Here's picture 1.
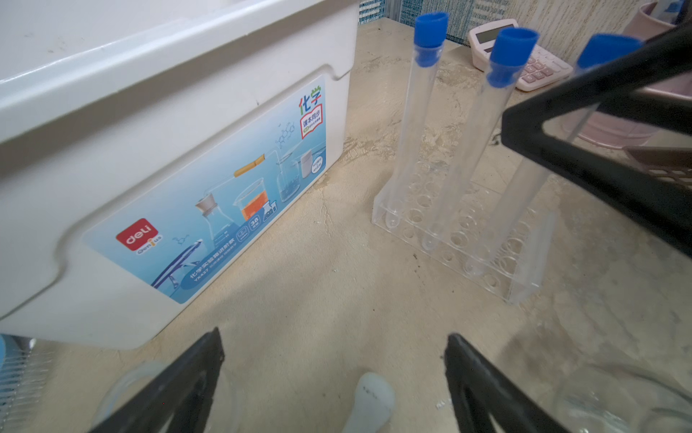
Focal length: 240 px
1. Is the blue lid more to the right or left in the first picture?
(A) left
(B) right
(B) right
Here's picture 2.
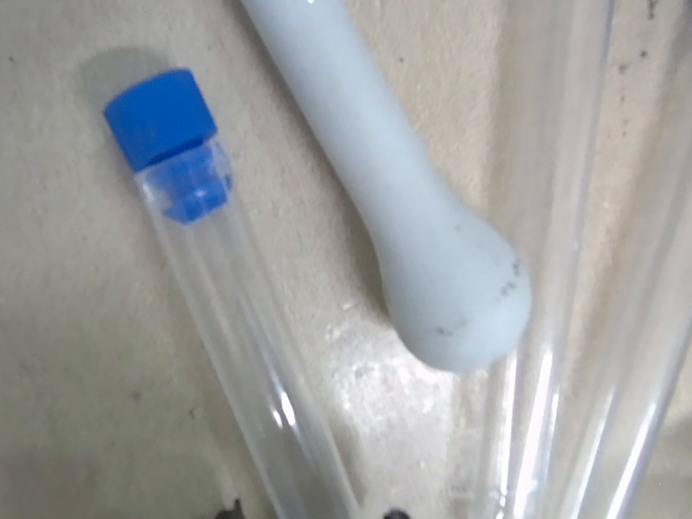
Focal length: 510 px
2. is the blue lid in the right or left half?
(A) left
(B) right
(A) left
